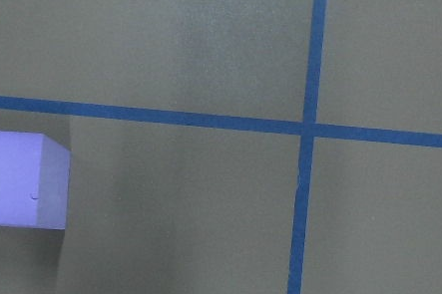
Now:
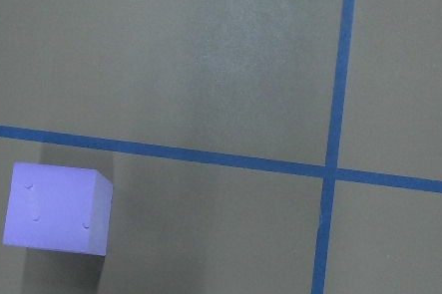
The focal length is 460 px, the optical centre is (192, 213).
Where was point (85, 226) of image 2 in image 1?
[33, 197]
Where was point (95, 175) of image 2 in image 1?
[41, 140]
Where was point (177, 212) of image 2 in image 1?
[141, 179]
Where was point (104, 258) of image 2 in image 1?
[63, 232]
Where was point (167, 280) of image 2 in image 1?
[133, 254]
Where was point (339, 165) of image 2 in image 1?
[318, 121]
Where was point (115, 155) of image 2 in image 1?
[71, 119]
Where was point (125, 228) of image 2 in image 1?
[85, 199]
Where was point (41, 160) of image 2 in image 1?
out of view
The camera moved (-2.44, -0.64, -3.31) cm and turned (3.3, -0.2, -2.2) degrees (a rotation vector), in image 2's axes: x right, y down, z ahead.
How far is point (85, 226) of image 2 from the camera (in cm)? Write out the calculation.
In image 1: (33, 197)
Lens distortion: small
With the camera's turn undone = (33, 197) rotated by (-3.3, 0.2, 2.2) degrees = (35, 217)
Parallax in x = 35 - 85 = -50 px
Pixels from centre = 35 - 192 = -157 px
Depth = (focal length × move right - pixels from centre × move ahead) / parallax = (460 × (-2.44) - (-157) × (-3.31)) / (-50) = (-1122.4 - 519.67) / (-50) = -1642.07 / (-50) = 32.8 cm
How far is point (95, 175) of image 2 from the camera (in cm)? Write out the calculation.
In image 1: (41, 140)
Lens distortion: small
With the camera's turn undone = (41, 140) rotated by (-3.3, 0.2, 2.2) degrees = (46, 161)
Parallax in x = 46 - 95 = -49 px
Pixels from centre = 46 - 192 = -146 px
Depth = (focal length × move right - pixels from centre × move ahead) / parallax = (460 × (-2.44) - (-146) × (-3.31)) / (-49) = (-1122.4 - 483.26) / (-49) = -1605.66 / (-49) = 32.8 cm
